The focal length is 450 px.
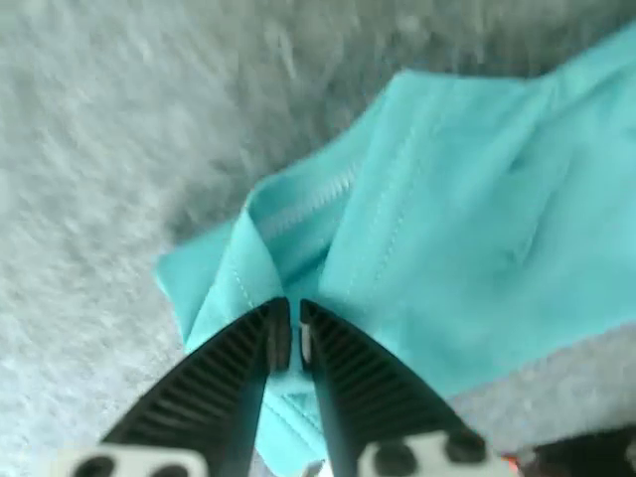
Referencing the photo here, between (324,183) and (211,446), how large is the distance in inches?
3.47

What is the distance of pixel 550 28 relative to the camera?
140 millimetres

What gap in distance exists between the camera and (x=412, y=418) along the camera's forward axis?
0.282 feet

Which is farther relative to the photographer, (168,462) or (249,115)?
(249,115)

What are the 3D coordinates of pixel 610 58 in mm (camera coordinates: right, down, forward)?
(93, -58, 142)

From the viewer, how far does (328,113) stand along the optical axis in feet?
0.490

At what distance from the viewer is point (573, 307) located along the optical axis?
0.188 m

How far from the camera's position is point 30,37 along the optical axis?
0.131 m

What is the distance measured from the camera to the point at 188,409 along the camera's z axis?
87mm

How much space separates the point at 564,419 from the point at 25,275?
28.4cm

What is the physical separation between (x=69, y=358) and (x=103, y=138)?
0.109m

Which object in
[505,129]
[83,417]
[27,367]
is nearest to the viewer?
[505,129]

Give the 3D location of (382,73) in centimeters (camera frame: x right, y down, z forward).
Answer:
(2.1, -5.3, 14.4)

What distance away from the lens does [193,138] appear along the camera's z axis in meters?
0.151

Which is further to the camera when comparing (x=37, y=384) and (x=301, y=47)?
(x=37, y=384)

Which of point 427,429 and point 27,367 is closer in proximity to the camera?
point 427,429

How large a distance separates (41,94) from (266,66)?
0.071 m

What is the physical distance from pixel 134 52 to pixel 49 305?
11.1 cm

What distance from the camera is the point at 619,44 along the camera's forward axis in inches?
5.53

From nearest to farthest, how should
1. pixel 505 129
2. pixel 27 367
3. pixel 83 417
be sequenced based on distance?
1. pixel 505 129
2. pixel 27 367
3. pixel 83 417

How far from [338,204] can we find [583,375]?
183 mm

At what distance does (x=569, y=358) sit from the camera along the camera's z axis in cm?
23.0

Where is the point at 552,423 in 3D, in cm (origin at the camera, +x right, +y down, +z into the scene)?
(13.6, 10.6, 25.9)
